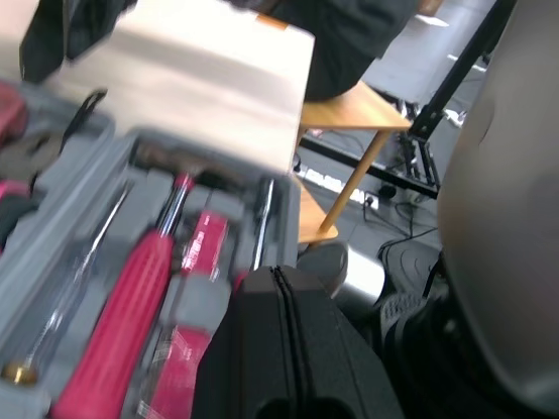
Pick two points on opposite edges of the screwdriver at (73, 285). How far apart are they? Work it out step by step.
True span ~ 1.3 cm
Edges: (59, 277), (84, 292)
Span in the image = sqrt((84 - 59)**2 + (292 - 277)**2) = 29 px
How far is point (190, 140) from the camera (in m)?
0.263
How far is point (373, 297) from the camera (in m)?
0.345
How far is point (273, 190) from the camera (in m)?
0.263
